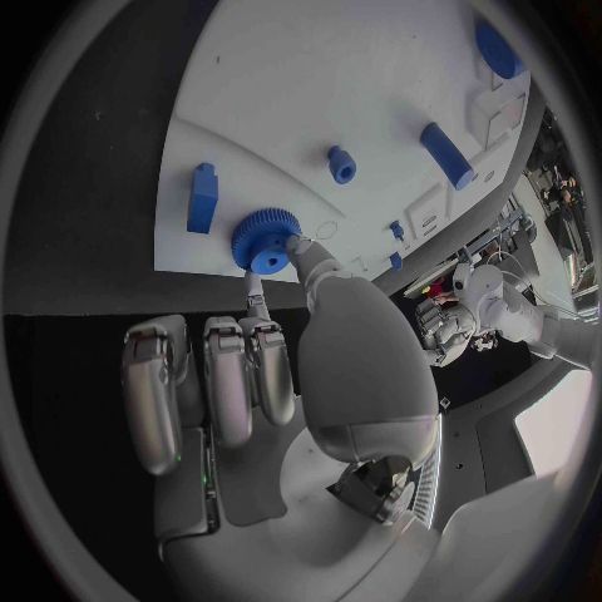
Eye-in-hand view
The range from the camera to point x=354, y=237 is 0.185 meters.
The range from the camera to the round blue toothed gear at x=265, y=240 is 0.121 meters.
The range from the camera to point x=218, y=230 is 0.113 meters.
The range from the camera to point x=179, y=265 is 0.125 meters.
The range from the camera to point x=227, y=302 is 0.225 meters.
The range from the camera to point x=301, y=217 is 0.132 meters.
